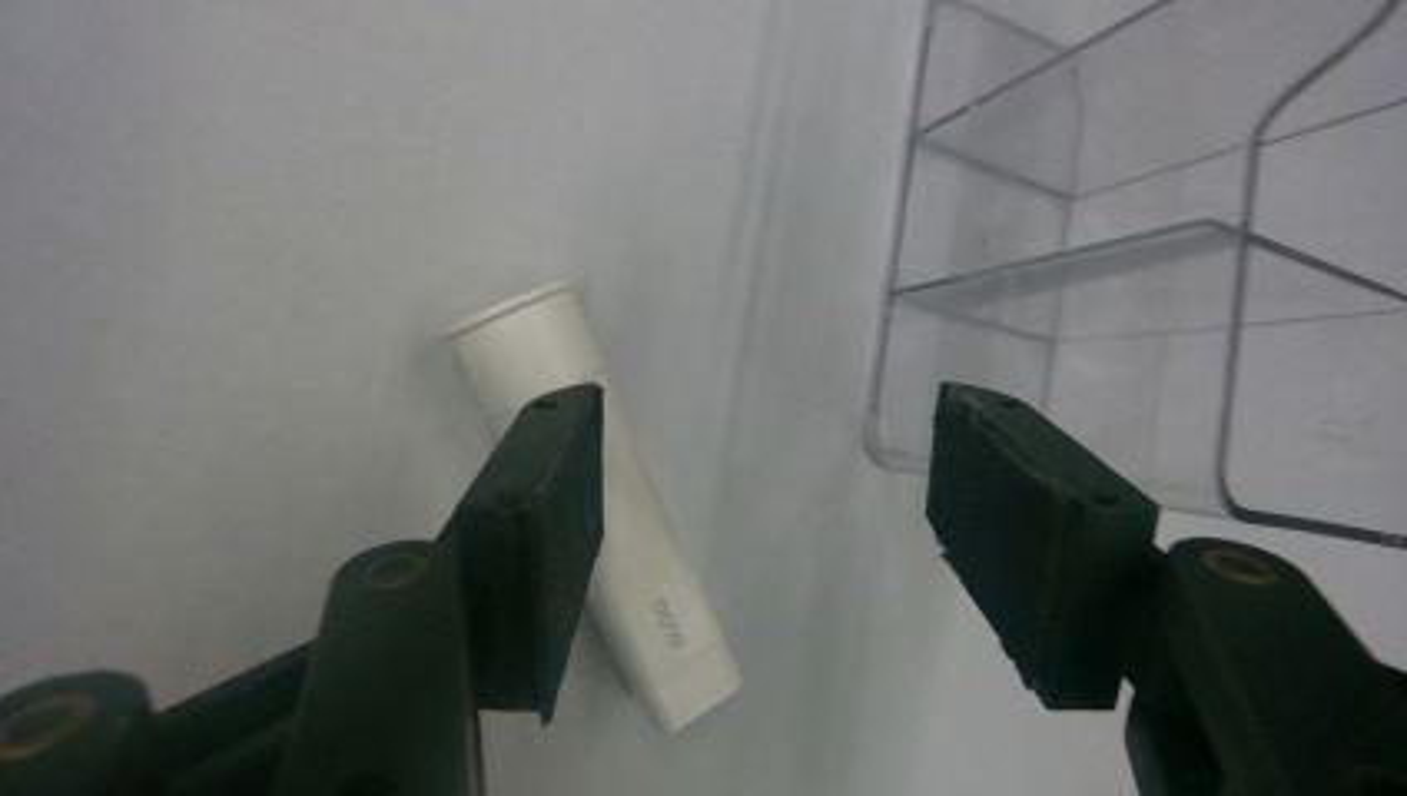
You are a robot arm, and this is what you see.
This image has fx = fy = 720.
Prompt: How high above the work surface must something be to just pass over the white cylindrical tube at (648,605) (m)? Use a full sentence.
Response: The top of the white cylindrical tube at (648,605) is 0.025m above the work surface.

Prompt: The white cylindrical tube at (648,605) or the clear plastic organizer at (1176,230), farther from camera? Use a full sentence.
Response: In terms of distance to the camera, between the white cylindrical tube at (648,605) and the clear plastic organizer at (1176,230) the larger belongs to the white cylindrical tube.

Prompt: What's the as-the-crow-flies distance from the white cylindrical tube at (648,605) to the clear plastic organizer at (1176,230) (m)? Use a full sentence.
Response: Going straight from the white cylindrical tube at (648,605) to the clear plastic organizer at (1176,230) covers 0.109m.

